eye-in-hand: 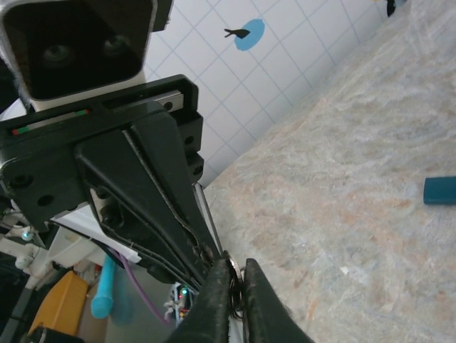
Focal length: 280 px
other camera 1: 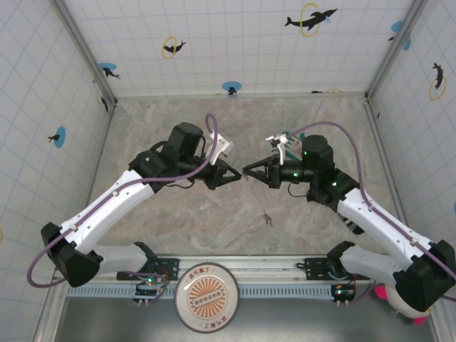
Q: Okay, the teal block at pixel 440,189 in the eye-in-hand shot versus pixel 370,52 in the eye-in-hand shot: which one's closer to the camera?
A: the teal block at pixel 440,189 in the eye-in-hand shot
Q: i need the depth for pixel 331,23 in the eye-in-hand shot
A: 69.6 cm
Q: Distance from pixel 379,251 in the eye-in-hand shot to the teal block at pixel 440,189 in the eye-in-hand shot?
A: 10.3 cm
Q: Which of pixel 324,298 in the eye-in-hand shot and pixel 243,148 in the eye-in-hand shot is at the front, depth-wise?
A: pixel 324,298 in the eye-in-hand shot
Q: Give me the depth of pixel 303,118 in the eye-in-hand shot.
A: 64.6 cm
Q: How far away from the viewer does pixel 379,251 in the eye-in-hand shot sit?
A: 35.1 cm
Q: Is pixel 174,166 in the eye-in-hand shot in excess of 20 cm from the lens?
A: no
